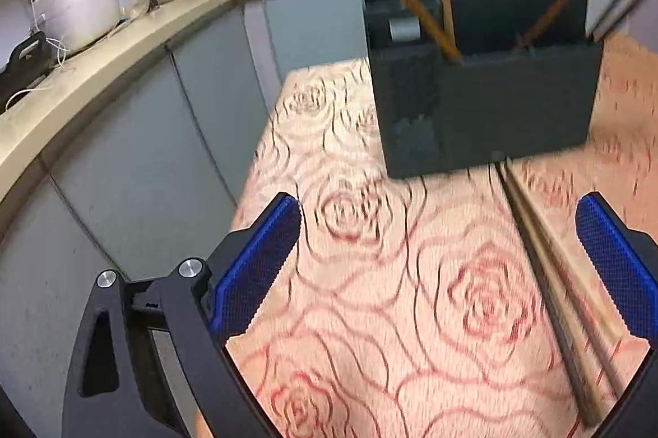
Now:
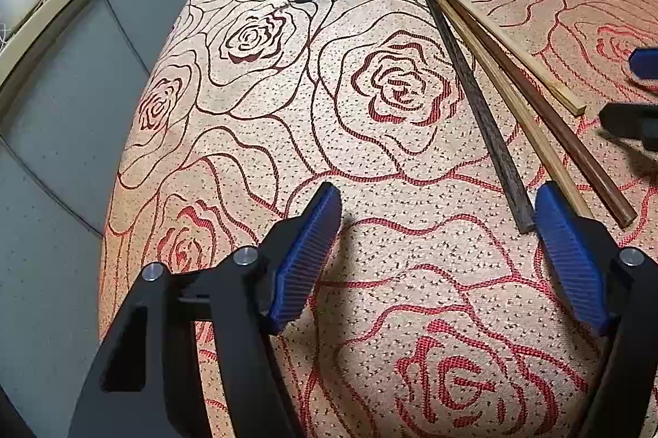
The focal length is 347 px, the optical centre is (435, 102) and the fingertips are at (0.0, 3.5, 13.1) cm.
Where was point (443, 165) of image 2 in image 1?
[517, 375]
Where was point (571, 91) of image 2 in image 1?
[616, 324]
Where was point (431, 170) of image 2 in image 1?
[507, 379]
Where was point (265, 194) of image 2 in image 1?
[377, 378]
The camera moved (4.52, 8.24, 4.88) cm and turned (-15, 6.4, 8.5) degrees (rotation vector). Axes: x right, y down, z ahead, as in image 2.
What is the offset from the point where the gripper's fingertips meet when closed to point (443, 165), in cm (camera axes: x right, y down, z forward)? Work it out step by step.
Match in image 1: (517, 375)
Lens distortion: too large to triangulate
Depth by eye ~ 14.5 cm
Right of the camera = (x - centre x) * depth / focal length = (443 - 435) * 14.5 / 347 = 0.3 cm
Down from the camera = (y - centre y) * depth / focal length = (165 - 102) * 14.5 / 347 = 2.6 cm
Offset = (right, down, depth) - fingertips = (0.3, 2.6, 14.5) - (0.0, 3.5, 13.1) = (0.3, -0.9, 1.4) cm
Between the fingers? no
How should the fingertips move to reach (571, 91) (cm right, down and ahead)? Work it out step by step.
Match in image 1: (616, 324)
Lens distortion: too large to triangulate
Depth by eye ~ 16.8 cm
Right of the camera ~ 7.0 cm
Down from the camera ~ -0.5 cm
Offset = (right, down, depth) - fingertips = (7.0, -0.5, 16.8) - (0.0, 3.5, 13.1) = (7.0, -4.0, 3.7) cm
Between the fingers? no
